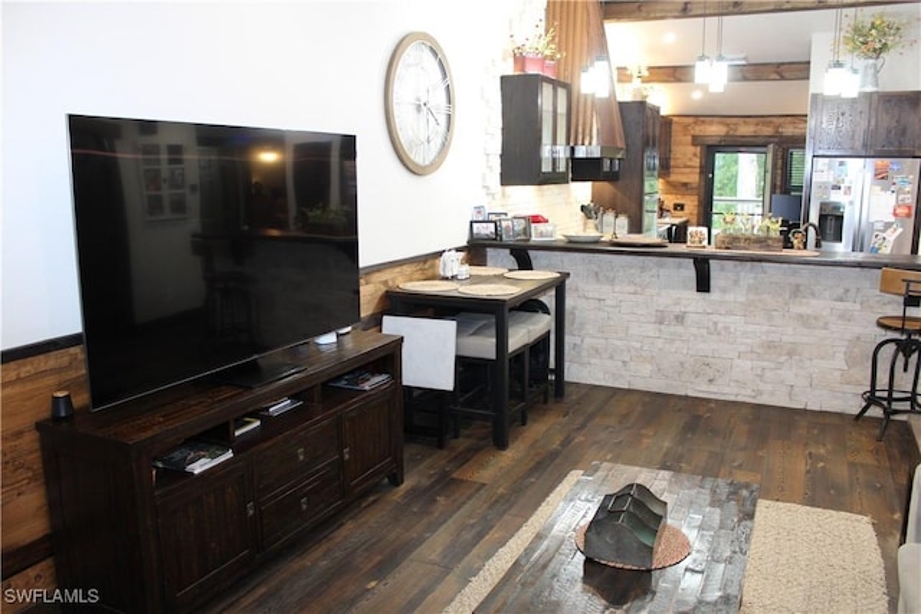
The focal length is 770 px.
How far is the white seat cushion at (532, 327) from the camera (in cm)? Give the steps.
Edges: (508, 327), (551, 327)
Actual size ≈ 26.4 cm
Size in pixels = 551 − 508 = 43 px
Distance = focal length × actual size ÷ size in pixels = 770 × 26.4 ÷ 43 = 472.7 cm
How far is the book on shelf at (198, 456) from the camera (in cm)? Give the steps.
Edges: (157, 458), (231, 457)
Actual size ≈ 24.8 cm
Size in pixels = √((231 − 157)² + (458 − 457)²) = 74 px
Distance = focal length × actual size ÷ size in pixels = 770 × 24.8 ÷ 74 = 258.1 cm
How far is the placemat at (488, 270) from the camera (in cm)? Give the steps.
Edges: (469, 270), (507, 271)
Actual size ≈ 24.4 cm
Size in pixels = √((507 − 469)² + (271 − 270)²) = 38 px
Distance = focal length × actual size ÷ size in pixels = 770 × 24.4 ÷ 38 = 494.4 cm
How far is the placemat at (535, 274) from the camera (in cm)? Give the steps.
Edges: (503, 274), (560, 274)
Actual size ≈ 35.6 cm
Size in pixels = 560 − 503 = 57 px
Distance = focal length × actual size ÷ size in pixels = 770 × 35.6 ÷ 57 = 480.9 cm
